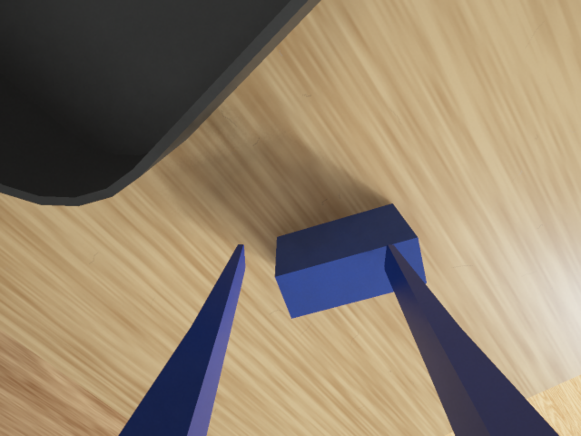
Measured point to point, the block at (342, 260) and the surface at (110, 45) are 159 mm apart.
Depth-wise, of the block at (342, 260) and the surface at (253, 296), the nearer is the block at (342, 260).
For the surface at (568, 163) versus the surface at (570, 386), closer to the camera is the surface at (568, 163).
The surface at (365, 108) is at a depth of 193 mm.
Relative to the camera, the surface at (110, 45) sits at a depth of 176 mm.
